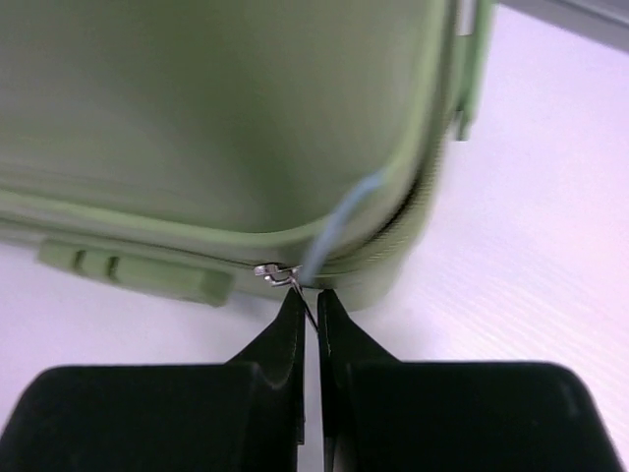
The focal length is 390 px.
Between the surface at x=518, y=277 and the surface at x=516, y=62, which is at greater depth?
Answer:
The surface at x=516, y=62 is further away.
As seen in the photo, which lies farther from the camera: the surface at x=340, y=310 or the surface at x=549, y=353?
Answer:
The surface at x=549, y=353 is deeper.
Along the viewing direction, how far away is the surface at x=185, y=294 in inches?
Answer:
Roughly 6.0 in.
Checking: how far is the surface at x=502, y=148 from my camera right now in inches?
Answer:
9.9 in, roughly.
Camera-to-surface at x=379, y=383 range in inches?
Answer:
1.3 in from the camera.
